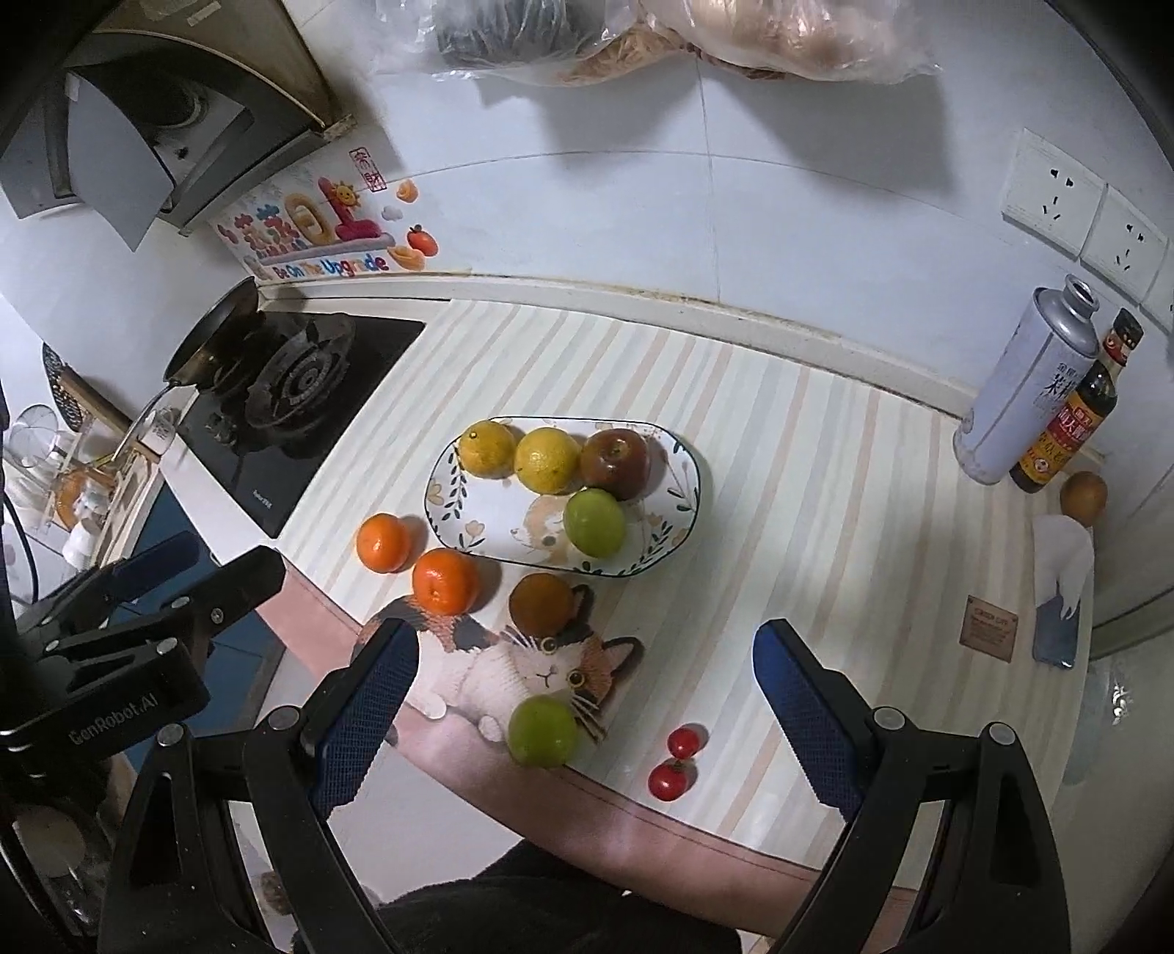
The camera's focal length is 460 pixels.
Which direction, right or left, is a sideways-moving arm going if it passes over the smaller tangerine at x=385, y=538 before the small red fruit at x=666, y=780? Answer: right
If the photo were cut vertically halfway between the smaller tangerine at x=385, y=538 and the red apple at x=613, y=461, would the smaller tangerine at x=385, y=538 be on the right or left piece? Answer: left
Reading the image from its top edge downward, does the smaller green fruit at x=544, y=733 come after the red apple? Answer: yes
